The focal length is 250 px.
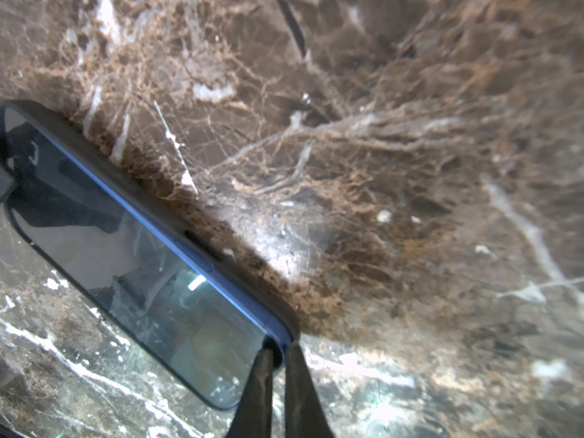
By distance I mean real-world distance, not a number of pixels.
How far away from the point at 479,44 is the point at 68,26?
135 mm

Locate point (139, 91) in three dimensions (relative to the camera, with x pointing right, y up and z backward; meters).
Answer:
(-0.057, 0.044, -0.090)

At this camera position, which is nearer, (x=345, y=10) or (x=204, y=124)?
(x=345, y=10)

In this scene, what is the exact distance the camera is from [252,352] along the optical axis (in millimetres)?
110

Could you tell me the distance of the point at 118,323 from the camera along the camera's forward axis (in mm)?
134

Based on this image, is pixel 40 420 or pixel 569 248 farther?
pixel 40 420

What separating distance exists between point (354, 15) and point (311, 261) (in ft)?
0.23

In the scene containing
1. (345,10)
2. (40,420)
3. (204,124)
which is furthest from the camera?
(40,420)

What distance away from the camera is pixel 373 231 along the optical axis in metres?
0.08

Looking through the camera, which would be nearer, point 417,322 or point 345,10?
point 345,10

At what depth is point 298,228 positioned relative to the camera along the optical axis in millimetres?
91

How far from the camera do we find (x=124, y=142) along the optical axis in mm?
99

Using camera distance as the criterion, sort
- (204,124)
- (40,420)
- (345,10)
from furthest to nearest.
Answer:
(40,420)
(204,124)
(345,10)

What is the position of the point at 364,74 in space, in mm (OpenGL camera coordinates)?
(20, 38, -70)

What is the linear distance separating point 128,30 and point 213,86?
0.04m

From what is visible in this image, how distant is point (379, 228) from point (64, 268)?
161 millimetres

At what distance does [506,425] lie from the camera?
9.4 cm

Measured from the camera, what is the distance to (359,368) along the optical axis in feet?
0.34

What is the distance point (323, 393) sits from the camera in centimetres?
11.4

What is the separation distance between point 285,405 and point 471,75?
92 millimetres

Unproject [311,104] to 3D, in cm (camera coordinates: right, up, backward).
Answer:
(0.6, 3.2, -7.7)

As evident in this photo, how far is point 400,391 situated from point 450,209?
71 millimetres

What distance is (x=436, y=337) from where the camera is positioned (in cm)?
9.1
